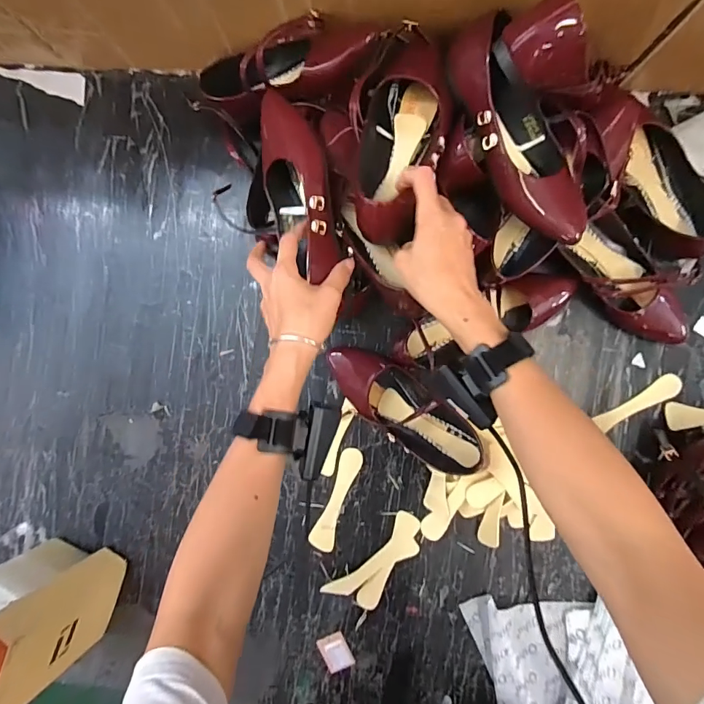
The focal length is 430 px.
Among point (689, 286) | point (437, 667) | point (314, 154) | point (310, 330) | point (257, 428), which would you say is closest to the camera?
point (257, 428)

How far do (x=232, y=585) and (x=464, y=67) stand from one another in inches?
20.34

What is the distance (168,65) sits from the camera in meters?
0.59

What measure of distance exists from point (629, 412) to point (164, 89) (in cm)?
76.6

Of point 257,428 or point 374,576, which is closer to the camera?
point 257,428

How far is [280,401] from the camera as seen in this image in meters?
0.36

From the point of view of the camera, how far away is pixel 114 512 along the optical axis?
62.7 centimetres

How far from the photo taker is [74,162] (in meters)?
0.61

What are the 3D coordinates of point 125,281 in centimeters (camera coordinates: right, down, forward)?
(-32.1, -10.0, 60.9)

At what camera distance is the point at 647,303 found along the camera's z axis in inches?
21.12

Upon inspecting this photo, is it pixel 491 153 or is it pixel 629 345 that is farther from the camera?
pixel 629 345

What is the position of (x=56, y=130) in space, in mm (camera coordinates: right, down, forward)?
(-418, -314, 607)

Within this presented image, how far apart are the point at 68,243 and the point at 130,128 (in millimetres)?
185

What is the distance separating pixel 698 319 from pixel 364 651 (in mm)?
633

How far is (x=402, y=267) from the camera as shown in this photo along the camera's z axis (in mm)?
392

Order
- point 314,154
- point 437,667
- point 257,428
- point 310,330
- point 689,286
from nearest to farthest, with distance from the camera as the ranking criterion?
point 257,428
point 310,330
point 314,154
point 689,286
point 437,667

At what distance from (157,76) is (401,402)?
0.56m

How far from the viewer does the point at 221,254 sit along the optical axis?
599 millimetres

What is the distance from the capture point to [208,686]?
27.6cm

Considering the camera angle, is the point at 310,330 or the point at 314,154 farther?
the point at 314,154

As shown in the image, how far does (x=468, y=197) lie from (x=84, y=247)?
1.731 ft

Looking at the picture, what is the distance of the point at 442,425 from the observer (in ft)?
1.83

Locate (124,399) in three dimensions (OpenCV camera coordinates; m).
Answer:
(-0.330, 0.068, 0.621)
